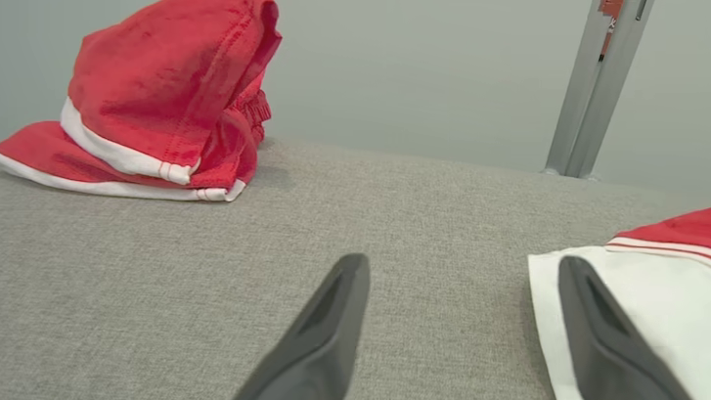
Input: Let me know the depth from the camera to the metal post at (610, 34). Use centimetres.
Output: That's 60.0 cm.
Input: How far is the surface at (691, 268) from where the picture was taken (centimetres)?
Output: The surface at (691, 268) sits about 18.9 cm away.
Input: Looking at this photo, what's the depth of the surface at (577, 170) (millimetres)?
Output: Close to 698 mm.
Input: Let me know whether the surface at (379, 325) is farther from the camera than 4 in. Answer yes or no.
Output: Yes.
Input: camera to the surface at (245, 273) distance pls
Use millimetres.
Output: Looks like 263 mm.
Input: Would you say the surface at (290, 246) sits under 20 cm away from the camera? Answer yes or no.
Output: No.
